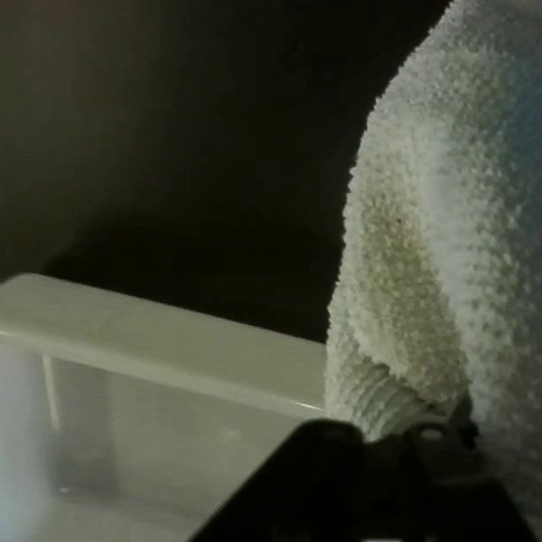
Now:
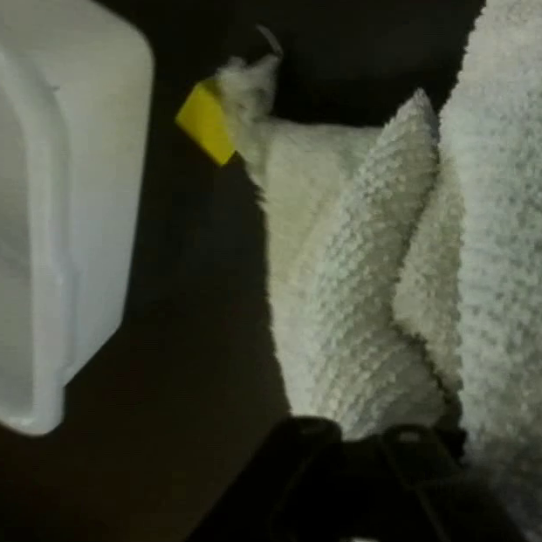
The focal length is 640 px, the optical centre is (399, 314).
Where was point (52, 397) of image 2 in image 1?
out of view
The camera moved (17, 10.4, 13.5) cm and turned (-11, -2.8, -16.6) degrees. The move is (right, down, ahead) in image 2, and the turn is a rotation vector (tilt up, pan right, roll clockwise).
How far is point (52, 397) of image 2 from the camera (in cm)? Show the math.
Same point in image 1: out of view, so can't triangulate
Estimated depth ≈ 37.1 cm
